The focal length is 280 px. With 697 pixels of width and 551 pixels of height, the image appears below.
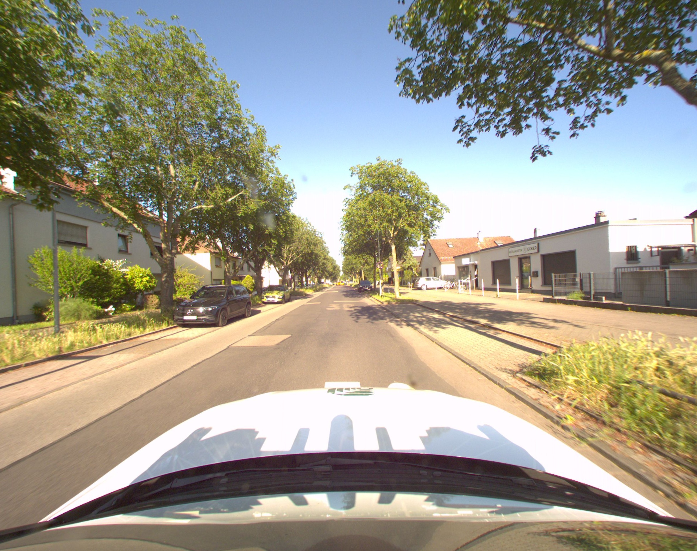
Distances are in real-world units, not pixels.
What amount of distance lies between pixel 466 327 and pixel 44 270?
741 inches

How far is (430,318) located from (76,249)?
814 inches

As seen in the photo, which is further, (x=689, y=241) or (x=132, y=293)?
(x=132, y=293)

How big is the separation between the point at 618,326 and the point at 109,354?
12.7 metres

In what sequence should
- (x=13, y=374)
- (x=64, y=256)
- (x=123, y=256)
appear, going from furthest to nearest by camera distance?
1. (x=123, y=256)
2. (x=64, y=256)
3. (x=13, y=374)

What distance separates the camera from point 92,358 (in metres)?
6.46

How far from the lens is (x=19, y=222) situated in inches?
542

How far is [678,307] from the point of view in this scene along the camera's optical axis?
7958mm

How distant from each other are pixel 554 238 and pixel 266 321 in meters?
16.4

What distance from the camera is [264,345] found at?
693 centimetres

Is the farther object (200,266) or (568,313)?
(200,266)

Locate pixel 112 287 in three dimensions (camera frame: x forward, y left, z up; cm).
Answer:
(1619, 1368, -67)

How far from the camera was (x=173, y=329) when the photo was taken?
10.6m

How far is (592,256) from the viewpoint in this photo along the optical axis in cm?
1382

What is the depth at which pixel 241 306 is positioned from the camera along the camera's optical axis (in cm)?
1325

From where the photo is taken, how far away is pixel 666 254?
1300 centimetres

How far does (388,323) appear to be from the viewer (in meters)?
10.0

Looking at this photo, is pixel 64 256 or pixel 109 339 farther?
pixel 64 256

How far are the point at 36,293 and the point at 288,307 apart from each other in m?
12.9

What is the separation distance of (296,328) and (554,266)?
1564 cm

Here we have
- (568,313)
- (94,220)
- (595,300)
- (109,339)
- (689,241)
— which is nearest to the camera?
(109,339)

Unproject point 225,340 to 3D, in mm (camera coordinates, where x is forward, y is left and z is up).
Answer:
(8085, 3557, -1855)

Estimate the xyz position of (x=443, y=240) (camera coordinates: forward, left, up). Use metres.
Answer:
(38.51, -13.04, 4.72)
